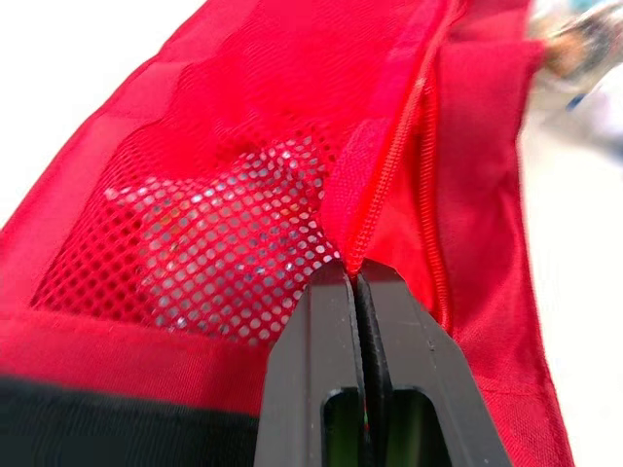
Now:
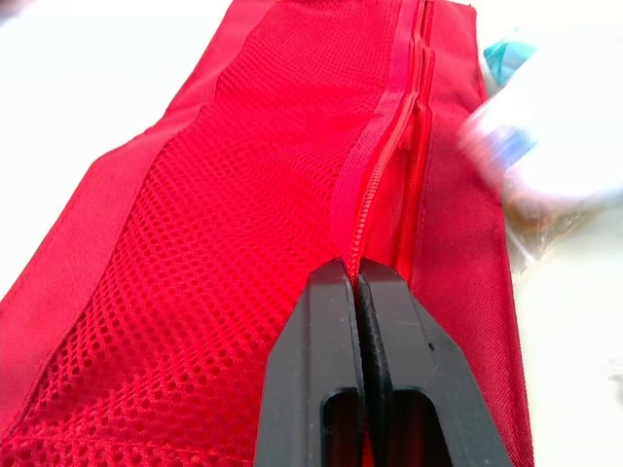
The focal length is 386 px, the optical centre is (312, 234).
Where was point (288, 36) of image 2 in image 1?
out of view
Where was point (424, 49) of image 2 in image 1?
out of view
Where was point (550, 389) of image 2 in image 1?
[578, 170]
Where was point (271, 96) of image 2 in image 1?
out of view
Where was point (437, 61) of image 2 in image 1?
out of view
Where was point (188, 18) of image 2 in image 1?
out of view
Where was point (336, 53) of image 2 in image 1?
out of view
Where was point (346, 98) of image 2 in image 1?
out of view
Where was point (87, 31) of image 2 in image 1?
out of view
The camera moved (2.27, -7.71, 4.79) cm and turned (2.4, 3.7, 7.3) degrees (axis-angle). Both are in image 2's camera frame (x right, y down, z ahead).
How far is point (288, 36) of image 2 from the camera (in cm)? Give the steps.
In image 1: out of view, so can't triangulate
Depth ≈ 20.0 cm
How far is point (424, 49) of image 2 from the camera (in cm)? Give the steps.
In image 1: out of view, so can't triangulate
Depth ≈ 17.9 cm
